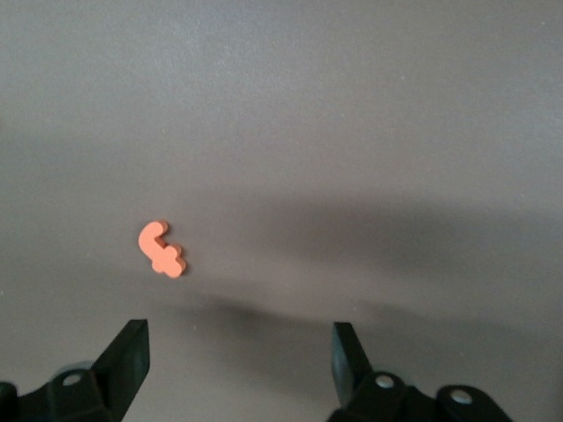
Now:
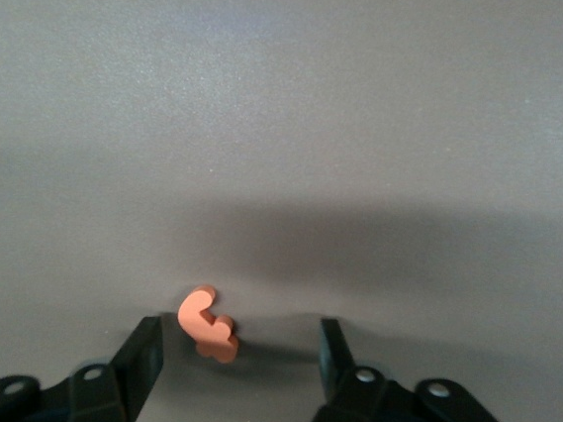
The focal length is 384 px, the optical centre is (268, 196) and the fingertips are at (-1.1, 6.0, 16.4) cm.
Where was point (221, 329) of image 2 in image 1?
[170, 251]
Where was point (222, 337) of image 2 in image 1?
[171, 257]
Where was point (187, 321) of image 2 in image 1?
[145, 245]
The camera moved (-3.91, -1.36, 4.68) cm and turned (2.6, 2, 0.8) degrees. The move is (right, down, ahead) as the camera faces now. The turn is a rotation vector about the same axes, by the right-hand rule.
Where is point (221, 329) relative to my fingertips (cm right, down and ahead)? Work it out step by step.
In image 1: (170, 251)
Lens distortion: small
With the camera's turn undone = (170, 251) rotated by (-2.6, -2, -0.8) degrees = (156, 271)
Parallax in x = 156 − 221 = -65 px
Pixels from centre = 156 − 268 = -112 px
Depth = (focal length × move right − pixels from centre × move ahead) / parallax = (384 × (-3.91) − (-112) × 4.68) / (-65) = (-1501.44 − (-524.16)) / (-65) = -977.28 / (-65) = 15.0 cm
Right of the camera = (x − centre x) × depth / focal length = (221 − 268) × 15.0 / 384 = -1.8 cm
Down from the camera = (y − centre y) × depth / focal length = (329 − 196) × 15.0 / 384 = 5.2 cm
From the fingertips = (right, down, depth) − fingertips = (-1.8, 5.2, 15.0) − (-1.1, 6.0, 16.4) = (-0.7, -0.8, -1.4) cm
Would the fingertips close on that exact spot? yes
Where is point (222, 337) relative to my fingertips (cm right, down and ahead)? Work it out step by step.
In image 1: (171, 257)
Lens distortion: small
With the camera's turn undone = (171, 257) rotated by (-2.6, -2, -0.8) degrees = (157, 277)
Parallax in x = 157 − 222 = -65 px
Pixels from centre = 157 − 268 = -111 px
Depth = (focal length × move right − pixels from centre × move ahead) / parallax = (384 × (-3.91) − (-111) × 4.68) / (-65) = (-1501.44 − (-519.48)) / (-65) = -981.96 / (-65) = 15.1 cm
Right of the camera = (x − centre x) × depth / focal length = (222 − 268) × 15.1 / 384 = -1.8 cm
Down from the camera = (y − centre y) × depth / focal length = (337 − 196) × 15.1 / 384 = 5.5 cm
From the fingertips = (right, down, depth) − fingertips = (-1.8, 5.5, 15.1) − (-1.1, 6.0, 16.4) = (-0.7, -0.5, -1.3) cm
Would the fingertips close on that exact spot? yes
